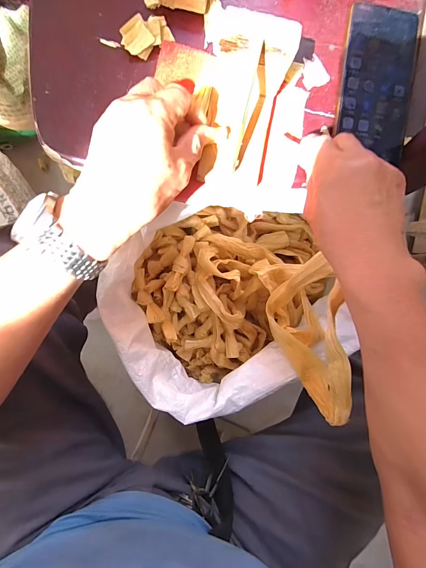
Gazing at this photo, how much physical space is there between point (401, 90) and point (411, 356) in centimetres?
27.5

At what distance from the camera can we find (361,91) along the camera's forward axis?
0.31 m

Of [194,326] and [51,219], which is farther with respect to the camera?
[194,326]

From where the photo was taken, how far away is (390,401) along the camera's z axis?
23.3 cm

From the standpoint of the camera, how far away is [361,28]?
0.31 metres

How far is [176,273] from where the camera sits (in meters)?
0.39

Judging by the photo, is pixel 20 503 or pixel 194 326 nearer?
pixel 20 503

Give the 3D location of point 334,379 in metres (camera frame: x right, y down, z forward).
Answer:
(0.118, 0.093, 0.285)

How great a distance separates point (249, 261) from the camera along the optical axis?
0.44 m

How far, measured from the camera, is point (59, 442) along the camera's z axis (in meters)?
0.31

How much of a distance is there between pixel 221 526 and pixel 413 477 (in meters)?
0.22

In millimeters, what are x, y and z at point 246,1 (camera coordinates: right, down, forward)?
(34, -289, 309)

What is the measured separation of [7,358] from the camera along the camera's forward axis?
19.4 cm

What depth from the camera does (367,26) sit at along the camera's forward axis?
1.008 ft

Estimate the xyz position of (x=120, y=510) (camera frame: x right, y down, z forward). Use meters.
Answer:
(-0.098, 0.239, 0.305)

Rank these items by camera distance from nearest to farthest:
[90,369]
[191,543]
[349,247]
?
[349,247] < [191,543] < [90,369]

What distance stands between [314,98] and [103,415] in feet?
1.49

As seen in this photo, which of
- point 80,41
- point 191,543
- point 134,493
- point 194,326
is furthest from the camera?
point 194,326

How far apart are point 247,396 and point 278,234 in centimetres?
24.3

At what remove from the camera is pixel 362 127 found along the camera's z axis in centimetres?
31.2

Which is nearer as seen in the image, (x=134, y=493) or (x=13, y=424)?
(x=13, y=424)

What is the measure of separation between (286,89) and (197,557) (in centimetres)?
43.8

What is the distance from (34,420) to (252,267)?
12.20 inches
